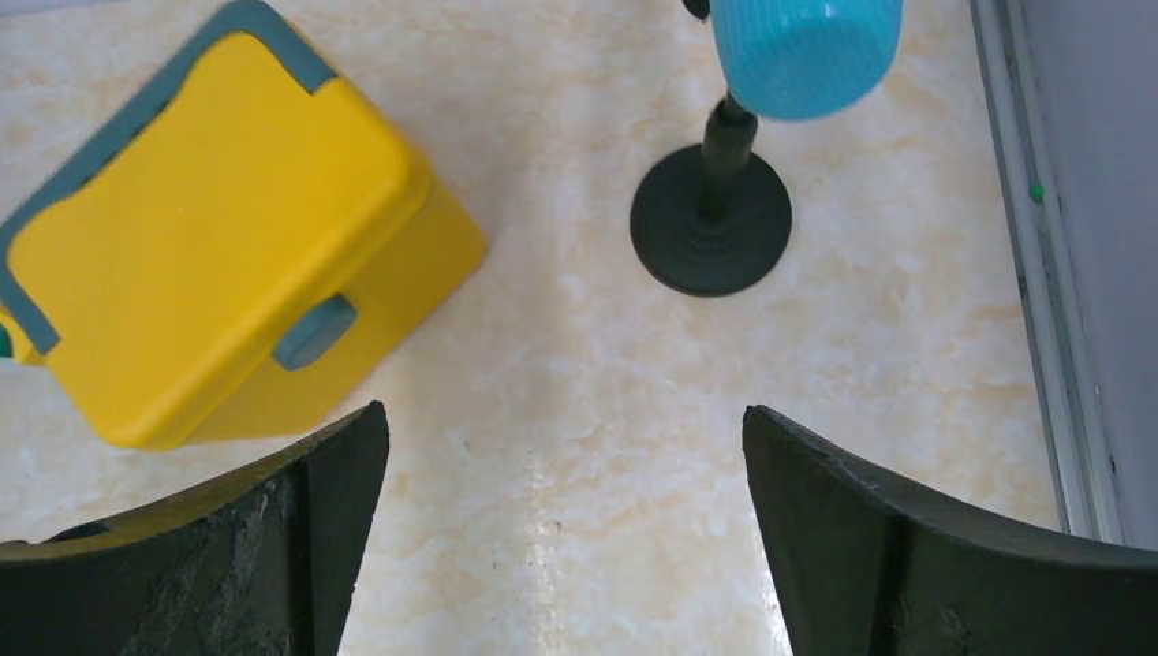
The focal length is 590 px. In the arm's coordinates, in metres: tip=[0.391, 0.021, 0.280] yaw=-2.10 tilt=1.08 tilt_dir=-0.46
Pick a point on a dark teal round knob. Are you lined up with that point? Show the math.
Dark teal round knob: pixel (320, 328)
Going straight down, the gripper lands at: (621, 441)
Offset right in the picture ≈ -0.146 m
Offset up in the picture ≈ 0.053 m
Picture right, in the arm's axes = (cos(yaw), sin(yaw)) = (cos(-2.10), sin(-2.10)) = (-0.505, -0.863)
Picture up, in the arm's axes = (-sin(yaw), cos(yaw)) = (0.863, -0.505)
Move = offset right * picture right + offset up * picture up = -0.146 * (-0.505, -0.863) + 0.053 * (0.863, -0.505) = (0.119, 0.099) m
Goal = tip + move = (0.391, 0.021) + (0.119, 0.099) = (0.510, 0.120) m
Length of the move = sqrt(0.119^2 + 0.099^2) = 0.155 m
Lined up (within 0.02 m)? 0.155 >= 0.02, so no
